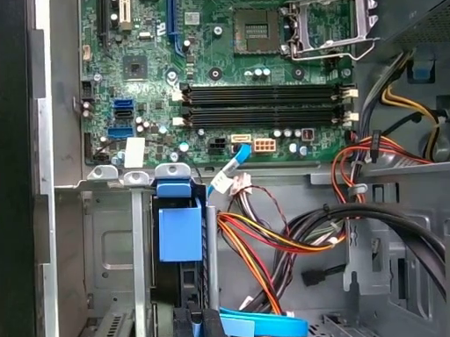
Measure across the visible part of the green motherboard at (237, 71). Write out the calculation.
True size ≈ 24.4 cm
Endpoints: (82, 71), (352, 71)
Size in the image = 352 - 82 = 270 px
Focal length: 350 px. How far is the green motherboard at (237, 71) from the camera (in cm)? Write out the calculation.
Distance from the camera = focal length × true size / size in the image = 350 × 24.4 / 270 = 31.6 cm
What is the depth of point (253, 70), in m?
0.314
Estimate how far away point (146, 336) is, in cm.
17.5
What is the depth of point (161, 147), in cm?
31.2
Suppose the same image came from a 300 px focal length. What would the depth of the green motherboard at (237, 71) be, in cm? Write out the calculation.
Distance from the camera = focal length × true size / size in the image = 300 × 24.4 / 270 = 27.1 cm
